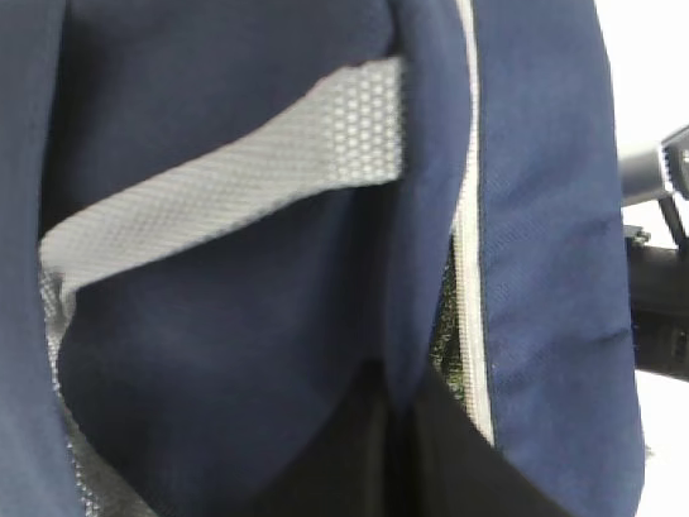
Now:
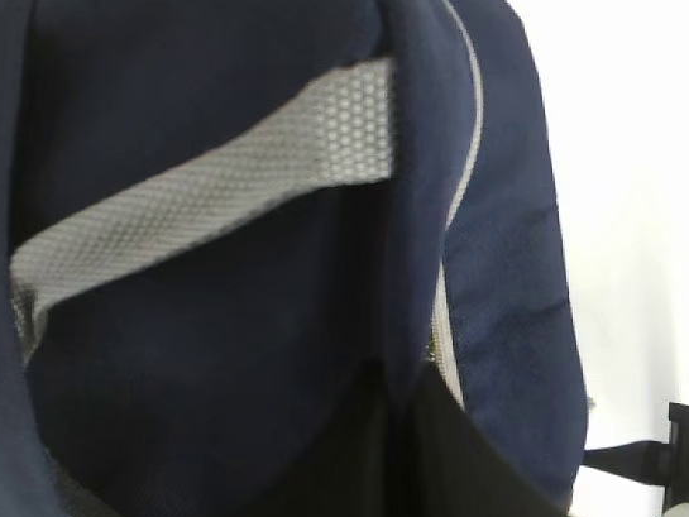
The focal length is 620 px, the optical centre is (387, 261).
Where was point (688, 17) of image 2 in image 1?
out of view
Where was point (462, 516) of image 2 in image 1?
on the gripper
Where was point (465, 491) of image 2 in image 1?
on the gripper
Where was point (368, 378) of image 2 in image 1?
on the gripper
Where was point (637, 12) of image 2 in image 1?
out of view
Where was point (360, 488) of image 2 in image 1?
on the gripper
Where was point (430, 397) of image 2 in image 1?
on the gripper
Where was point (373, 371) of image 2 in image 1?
on the gripper
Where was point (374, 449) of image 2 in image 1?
on the gripper
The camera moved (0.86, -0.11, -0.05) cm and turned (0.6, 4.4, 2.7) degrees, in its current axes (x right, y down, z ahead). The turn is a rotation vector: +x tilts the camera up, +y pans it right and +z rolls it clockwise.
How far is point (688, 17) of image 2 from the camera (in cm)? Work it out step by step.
Match in image 1: out of view, so can't triangulate
Depth: about 59.0 cm
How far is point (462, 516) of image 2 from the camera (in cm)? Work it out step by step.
Match in image 1: it moves with the camera, so can't triangulate
Depth: about 6.8 cm
